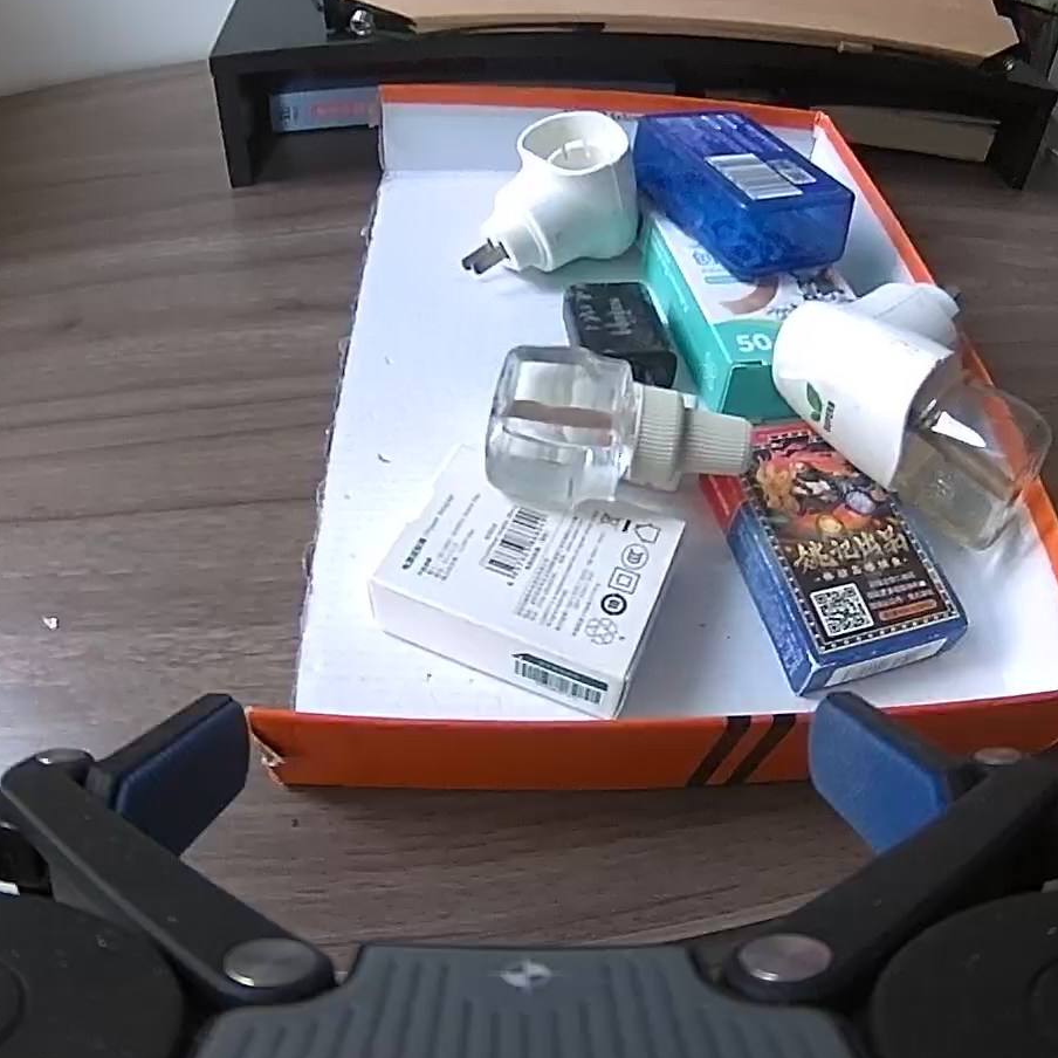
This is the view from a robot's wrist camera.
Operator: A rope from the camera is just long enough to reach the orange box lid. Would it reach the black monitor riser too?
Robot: no
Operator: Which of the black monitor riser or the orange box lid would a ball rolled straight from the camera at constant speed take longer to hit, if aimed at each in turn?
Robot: the black monitor riser
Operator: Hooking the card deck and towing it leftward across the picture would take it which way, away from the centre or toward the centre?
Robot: toward the centre
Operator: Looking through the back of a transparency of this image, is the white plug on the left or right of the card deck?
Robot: right
